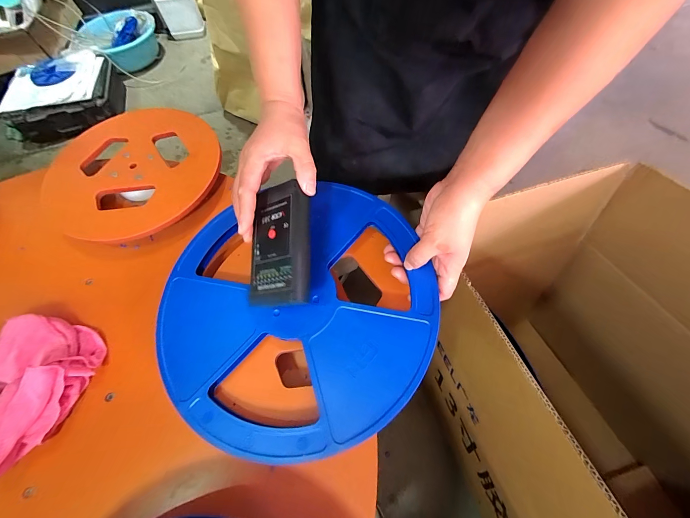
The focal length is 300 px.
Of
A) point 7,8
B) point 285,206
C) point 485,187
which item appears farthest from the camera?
point 7,8

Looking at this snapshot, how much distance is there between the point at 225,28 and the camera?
0.891 meters

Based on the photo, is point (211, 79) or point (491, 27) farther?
point (211, 79)

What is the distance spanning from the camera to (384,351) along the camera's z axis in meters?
0.314

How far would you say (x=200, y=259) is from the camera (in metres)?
0.387

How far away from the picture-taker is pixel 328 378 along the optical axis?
12.25 inches

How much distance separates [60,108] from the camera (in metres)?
1.110

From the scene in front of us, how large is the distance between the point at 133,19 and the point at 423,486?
78.58 inches

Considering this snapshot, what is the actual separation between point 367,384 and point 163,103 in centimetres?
153.2

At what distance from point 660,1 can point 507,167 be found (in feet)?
0.467

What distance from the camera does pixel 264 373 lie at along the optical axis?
0.338 metres

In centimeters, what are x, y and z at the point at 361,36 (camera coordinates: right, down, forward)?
(2.2, -31.1, 41.6)

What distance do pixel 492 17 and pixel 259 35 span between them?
0.276m

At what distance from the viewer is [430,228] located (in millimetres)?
308

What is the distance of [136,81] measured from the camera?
131.7cm

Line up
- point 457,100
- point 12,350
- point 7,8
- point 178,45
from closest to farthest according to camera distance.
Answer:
1. point 12,350
2. point 457,100
3. point 7,8
4. point 178,45

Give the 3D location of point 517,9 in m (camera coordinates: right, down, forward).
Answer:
(0.202, -0.292, 0.349)

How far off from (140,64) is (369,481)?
1772mm

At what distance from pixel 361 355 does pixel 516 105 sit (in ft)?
0.925

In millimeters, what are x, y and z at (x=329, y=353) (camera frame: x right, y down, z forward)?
(-16, 102, 322)

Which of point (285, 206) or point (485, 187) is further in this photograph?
point (285, 206)

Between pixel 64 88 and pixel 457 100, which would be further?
pixel 64 88

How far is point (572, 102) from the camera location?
0.260 metres
